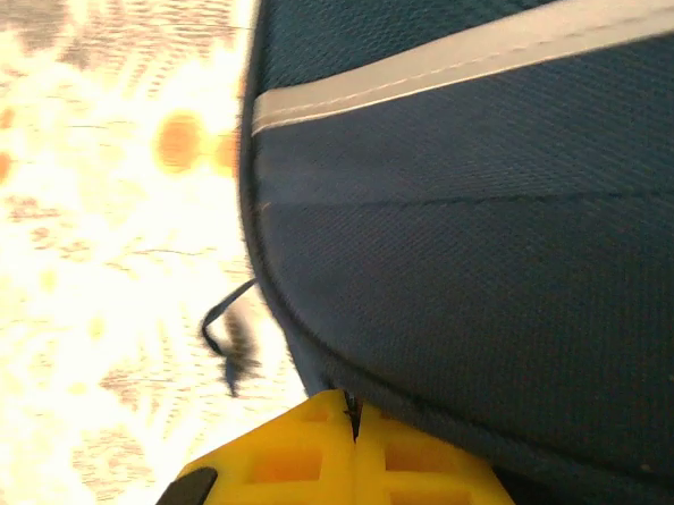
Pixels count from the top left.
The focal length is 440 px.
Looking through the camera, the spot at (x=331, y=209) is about 4 inches away.
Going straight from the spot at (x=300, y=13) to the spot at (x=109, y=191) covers 9 inches.
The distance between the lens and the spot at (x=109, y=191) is 11 inches.
